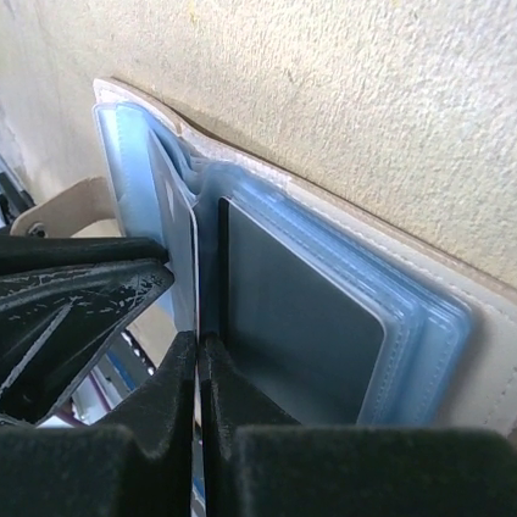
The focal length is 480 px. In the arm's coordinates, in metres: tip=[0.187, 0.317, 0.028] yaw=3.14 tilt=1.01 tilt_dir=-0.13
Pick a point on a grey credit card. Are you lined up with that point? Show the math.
Grey credit card: at (298, 337)
Spot straight below the gripper: (220, 329)
Error right in the picture: about 0.029 m
Error up in the picture: about 0.023 m
Picture right, in the arm's axes = (cos(yaw), sin(yaw)) = (cos(3.14), sin(3.14)) = (-1.000, 0.002)
Picture up, in the arm's axes = (-sin(yaw), cos(yaw)) = (-0.002, -1.000)
Move = error right * picture right + error up * picture up = 0.029 * (-1.000, 0.002) + 0.023 * (-0.002, -1.000) = (-0.029, -0.023) m
New position = tip + move = (0.187, 0.317) + (-0.029, -0.023) = (0.158, 0.294) m
Distance to move = sqrt((-0.029)^2 + (-0.023)^2) = 0.037 m
Lined up (within 0.02 m)? 0.037 >= 0.02, so no
